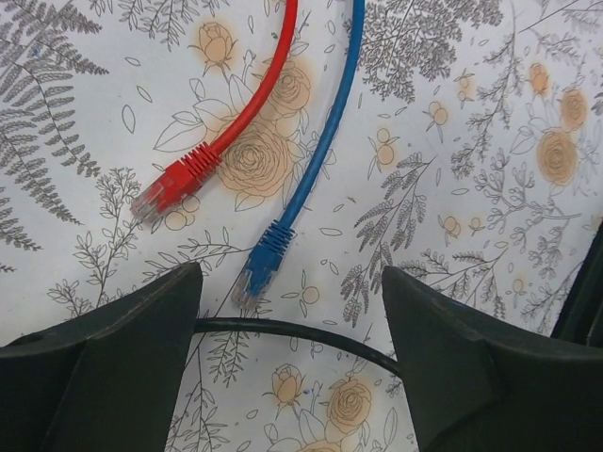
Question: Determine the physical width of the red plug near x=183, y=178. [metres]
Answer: 0.014

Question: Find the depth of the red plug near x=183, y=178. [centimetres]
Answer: 15.7

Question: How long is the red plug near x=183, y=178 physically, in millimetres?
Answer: 46

